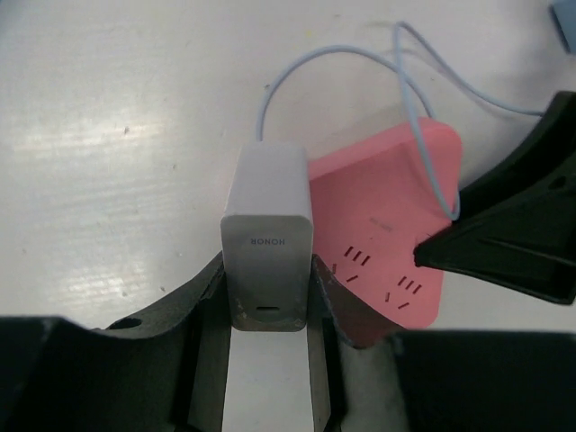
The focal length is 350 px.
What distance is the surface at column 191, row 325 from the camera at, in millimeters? ~80mm
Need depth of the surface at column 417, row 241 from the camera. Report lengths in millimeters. ~207mm
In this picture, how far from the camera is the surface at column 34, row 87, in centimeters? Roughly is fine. ~19cm
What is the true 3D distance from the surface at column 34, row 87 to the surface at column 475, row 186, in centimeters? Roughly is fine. ~27cm
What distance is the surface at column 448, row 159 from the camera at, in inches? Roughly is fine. ~7in
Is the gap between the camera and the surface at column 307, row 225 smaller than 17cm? Yes
